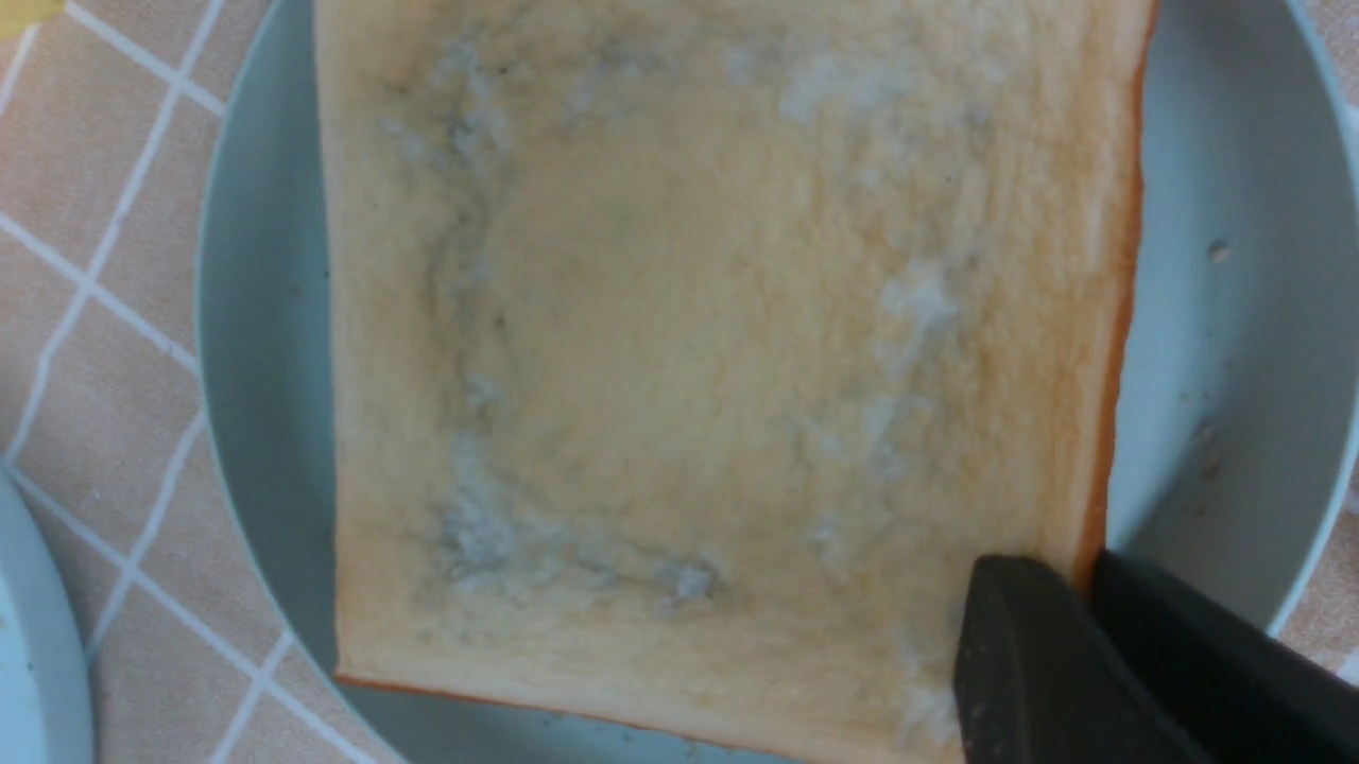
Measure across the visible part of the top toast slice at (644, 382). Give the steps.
Real size ≈ 10.9 cm
Edges: (334, 382), (1113, 382)
Apparent size = 1113 - 334 = 779 px
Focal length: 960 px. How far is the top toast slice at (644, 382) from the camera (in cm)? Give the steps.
Distance from the camera = focal length * real size / apparent size = 960 * 10.9 / 779 = 13.4 cm
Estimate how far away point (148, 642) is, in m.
0.219
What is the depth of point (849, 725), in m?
0.120
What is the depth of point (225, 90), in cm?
20.4
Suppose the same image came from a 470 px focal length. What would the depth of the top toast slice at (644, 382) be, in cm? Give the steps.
Distance from the camera = focal length * real size / apparent size = 470 * 10.9 / 779 = 6.6 cm
